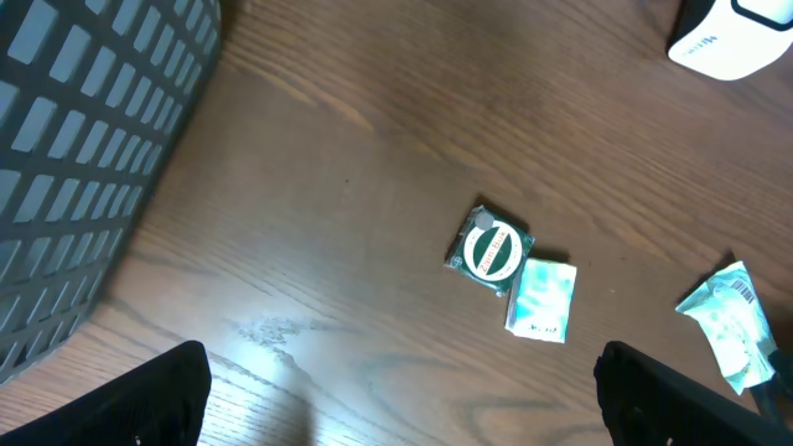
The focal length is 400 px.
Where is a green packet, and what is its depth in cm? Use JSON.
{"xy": [488, 253], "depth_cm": 37.7}
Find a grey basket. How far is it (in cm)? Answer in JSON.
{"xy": [108, 61], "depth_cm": 21.3}
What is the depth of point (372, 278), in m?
0.389
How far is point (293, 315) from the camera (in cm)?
38.0
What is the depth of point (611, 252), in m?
0.417
